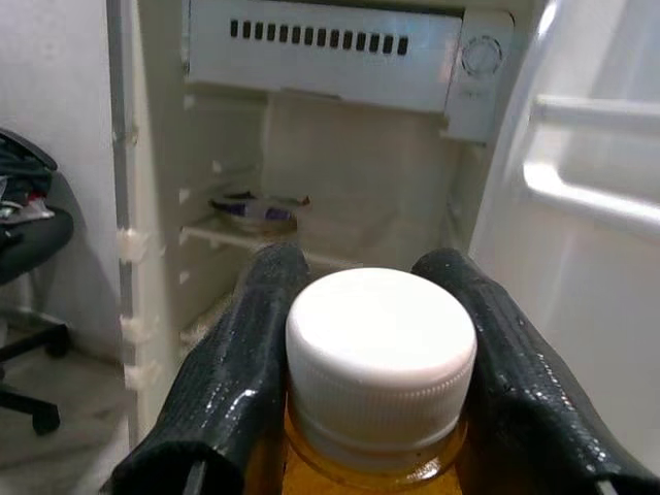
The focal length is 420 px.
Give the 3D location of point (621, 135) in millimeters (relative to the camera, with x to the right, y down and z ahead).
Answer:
(162, -60, 234)

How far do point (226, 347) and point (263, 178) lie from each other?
734 mm

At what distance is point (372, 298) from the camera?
0.07 meters

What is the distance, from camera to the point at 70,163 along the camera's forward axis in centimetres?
94.7

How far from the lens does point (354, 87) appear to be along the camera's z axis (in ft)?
1.56

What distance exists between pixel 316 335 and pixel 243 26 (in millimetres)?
512

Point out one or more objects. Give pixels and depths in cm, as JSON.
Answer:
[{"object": "white cap", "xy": [381, 345], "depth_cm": 6.0}]

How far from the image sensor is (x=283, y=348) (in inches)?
2.56

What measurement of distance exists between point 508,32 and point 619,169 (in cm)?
24.2

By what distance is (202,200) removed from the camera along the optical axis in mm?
596

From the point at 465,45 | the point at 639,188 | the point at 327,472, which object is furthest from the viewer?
the point at 465,45

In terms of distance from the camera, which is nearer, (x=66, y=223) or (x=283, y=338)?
(x=283, y=338)

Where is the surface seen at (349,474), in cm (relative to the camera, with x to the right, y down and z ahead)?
(0.3, 3.5, 6.4)

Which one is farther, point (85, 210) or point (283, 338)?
point (85, 210)

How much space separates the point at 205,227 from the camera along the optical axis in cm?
60.8

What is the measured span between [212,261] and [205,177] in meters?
0.14

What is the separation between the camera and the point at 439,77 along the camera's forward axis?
446mm

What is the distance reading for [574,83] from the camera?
9.94 inches
